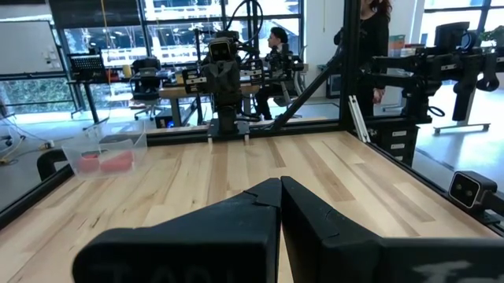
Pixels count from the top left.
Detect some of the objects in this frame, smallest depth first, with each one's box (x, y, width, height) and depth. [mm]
wooden desk: [0, 132, 497, 151]; 363 mm
black camera: [449, 171, 49, 42]; 378 mm
red object: [78, 155, 22, 18]; 553 mm
clear plastic bin: [62, 122, 85, 57]; 560 mm
red object: [100, 151, 33, 22]; 571 mm
black drawer unit: [372, 126, 47, 40]; 813 mm
black drawer unit: [155, 108, 18, 21]; 2625 mm
black standing desk: [68, 72, 101, 58]; 3629 mm
black office chair: [132, 57, 32, 64]; 3650 mm
red object: [106, 69, 14, 13]; 3794 mm
whiteboard: [0, 21, 64, 54]; 3895 mm

